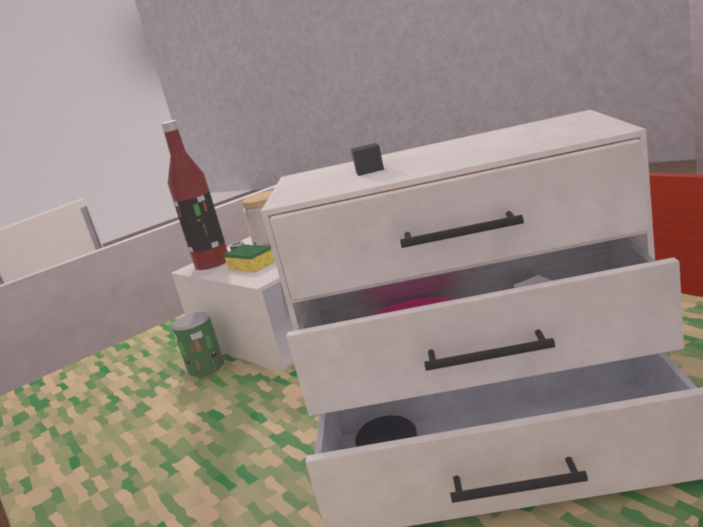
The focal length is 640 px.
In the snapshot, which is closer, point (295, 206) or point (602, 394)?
point (295, 206)

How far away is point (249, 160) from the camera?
620.8cm

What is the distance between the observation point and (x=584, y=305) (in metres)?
0.73

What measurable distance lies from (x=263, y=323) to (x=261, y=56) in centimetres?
489.3

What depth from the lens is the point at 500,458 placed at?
70.9 centimetres

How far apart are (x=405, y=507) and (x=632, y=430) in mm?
265

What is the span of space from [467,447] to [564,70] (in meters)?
4.06

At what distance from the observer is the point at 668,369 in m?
0.77

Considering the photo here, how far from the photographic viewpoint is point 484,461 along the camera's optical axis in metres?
0.71

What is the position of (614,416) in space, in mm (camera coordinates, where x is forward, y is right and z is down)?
(688, 282, 165)

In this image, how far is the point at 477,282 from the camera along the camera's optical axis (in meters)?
0.94

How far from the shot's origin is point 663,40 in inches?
152.49

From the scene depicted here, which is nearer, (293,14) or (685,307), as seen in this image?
(685,307)

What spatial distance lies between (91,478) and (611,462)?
760 millimetres

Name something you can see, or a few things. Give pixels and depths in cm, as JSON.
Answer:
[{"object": "can", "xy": [198, 344], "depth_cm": 122.2}, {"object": "sponge", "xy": [249, 258], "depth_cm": 122.2}]

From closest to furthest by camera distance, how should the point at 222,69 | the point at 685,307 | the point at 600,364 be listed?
the point at 600,364
the point at 685,307
the point at 222,69

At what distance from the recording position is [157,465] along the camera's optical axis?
0.99 meters

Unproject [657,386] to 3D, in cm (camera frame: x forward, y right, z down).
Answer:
(82.8, 39.5, 15.9)
